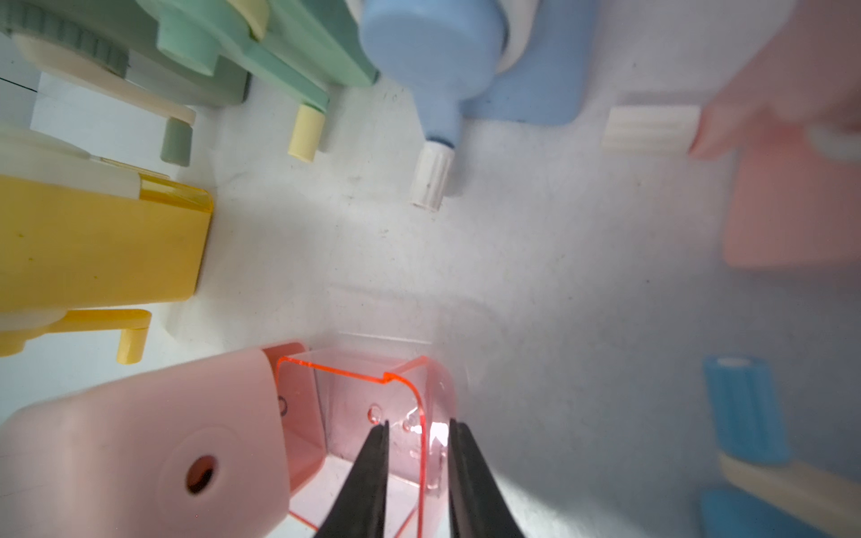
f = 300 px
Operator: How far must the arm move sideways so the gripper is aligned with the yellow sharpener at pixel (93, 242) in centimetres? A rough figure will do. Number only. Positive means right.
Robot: -14
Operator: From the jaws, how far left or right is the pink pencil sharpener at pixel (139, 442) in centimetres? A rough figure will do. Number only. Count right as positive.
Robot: -6
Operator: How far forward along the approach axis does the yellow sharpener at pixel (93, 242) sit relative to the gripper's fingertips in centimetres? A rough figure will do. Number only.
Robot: 6
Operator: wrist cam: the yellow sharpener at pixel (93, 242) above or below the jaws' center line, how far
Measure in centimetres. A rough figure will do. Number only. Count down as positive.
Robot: -4
